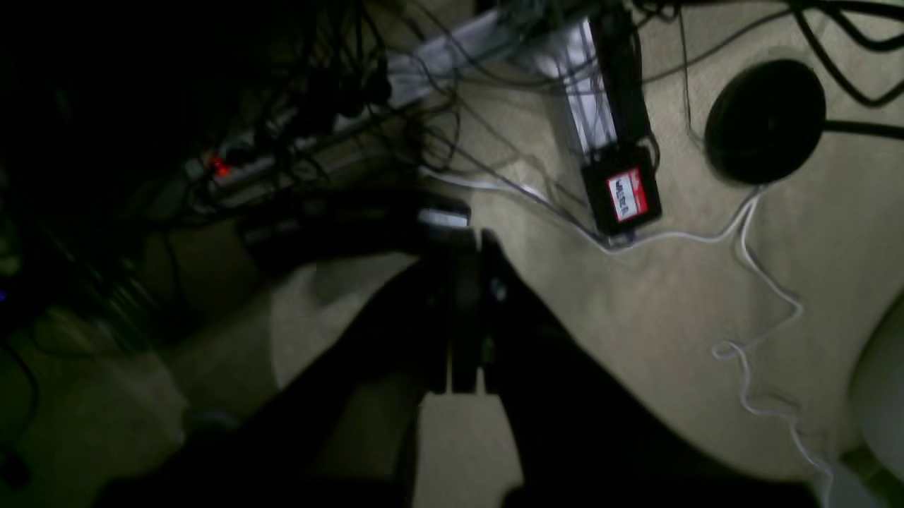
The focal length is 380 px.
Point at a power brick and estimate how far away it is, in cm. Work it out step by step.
Location: (621, 197)
Edges: (610, 145), (633, 229)
Size in the image = √((633 − 610)² + (229 − 145)²) = 87 px
True size ≈ 13.3 cm
Distance from the camera = focal length × true size / size in the image = 380 × 13.3 / 87 = 58.1 cm
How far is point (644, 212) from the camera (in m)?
0.59
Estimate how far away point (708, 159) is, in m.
0.64
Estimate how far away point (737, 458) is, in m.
0.92
